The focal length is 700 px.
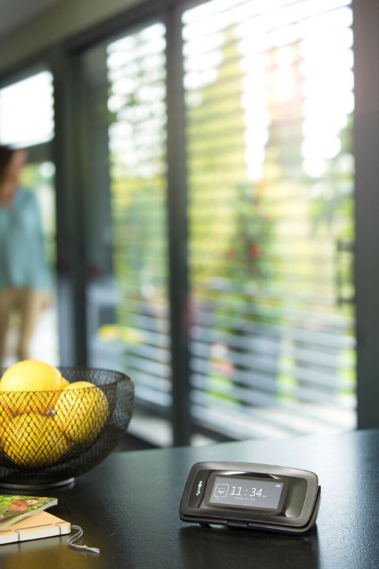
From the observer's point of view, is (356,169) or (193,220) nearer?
(356,169)

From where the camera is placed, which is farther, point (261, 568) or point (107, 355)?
point (107, 355)

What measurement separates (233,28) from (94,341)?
5.39 feet

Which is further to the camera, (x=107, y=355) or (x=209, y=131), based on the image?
(x=107, y=355)

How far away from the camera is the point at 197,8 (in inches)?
102

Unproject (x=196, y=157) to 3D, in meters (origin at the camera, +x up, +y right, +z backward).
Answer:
(0.49, 0.03, -2.68)

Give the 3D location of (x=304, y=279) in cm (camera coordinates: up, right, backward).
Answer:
(2, 38, -227)

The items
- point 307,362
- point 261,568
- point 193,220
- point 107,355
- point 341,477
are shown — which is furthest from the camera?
point 107,355

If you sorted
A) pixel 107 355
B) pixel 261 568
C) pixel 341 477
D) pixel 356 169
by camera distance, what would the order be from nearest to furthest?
pixel 261 568, pixel 341 477, pixel 356 169, pixel 107 355

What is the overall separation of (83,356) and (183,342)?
87 centimetres

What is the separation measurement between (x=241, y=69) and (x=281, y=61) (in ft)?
0.67

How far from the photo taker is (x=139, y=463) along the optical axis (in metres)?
1.10

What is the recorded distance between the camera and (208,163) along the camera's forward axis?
103 inches

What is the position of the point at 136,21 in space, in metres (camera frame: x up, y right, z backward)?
(1.08, -0.22, -2.87)

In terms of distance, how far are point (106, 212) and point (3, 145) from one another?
3.43ft

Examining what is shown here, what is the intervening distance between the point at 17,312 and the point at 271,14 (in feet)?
7.18

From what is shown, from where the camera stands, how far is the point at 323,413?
223 cm

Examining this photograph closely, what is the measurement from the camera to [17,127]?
385 centimetres

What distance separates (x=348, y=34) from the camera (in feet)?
6.72

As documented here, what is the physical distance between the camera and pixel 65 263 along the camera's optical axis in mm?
3447

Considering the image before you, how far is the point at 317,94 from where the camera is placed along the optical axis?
2168 mm

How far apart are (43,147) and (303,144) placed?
179 centimetres

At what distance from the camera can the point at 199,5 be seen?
8.45 ft
